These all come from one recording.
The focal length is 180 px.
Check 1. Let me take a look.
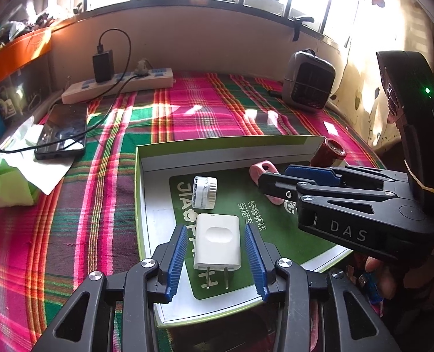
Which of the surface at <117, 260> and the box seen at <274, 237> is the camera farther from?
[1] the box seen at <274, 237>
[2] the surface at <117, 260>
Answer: [1] the box seen at <274, 237>
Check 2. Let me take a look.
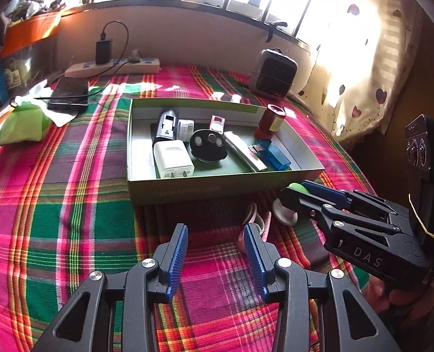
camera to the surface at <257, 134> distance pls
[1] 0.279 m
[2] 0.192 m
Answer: [1] 0.279 m
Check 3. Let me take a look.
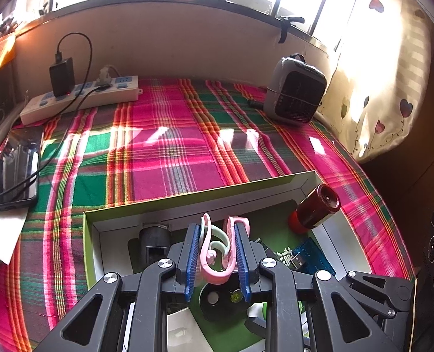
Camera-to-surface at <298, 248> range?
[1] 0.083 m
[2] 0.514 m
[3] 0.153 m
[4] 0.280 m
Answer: [3] 0.153 m
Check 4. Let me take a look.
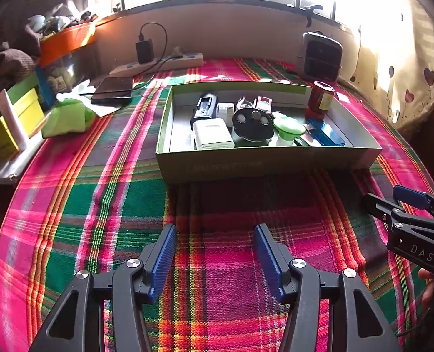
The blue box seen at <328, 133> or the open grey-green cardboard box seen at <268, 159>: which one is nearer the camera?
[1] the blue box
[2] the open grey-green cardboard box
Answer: [2] the open grey-green cardboard box
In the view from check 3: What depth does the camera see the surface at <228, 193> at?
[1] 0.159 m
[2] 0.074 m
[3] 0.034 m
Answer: [1] 0.159 m
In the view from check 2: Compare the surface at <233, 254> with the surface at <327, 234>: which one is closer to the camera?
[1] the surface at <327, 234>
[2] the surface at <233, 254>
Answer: [1] the surface at <327, 234>
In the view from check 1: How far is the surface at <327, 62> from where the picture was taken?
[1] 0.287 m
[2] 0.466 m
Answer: [1] 0.287 m
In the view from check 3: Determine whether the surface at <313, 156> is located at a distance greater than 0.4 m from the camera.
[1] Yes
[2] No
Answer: [2] No
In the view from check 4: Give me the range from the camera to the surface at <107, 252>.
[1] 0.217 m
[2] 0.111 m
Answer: [2] 0.111 m
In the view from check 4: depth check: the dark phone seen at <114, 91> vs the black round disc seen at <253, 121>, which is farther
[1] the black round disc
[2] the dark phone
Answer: [2] the dark phone
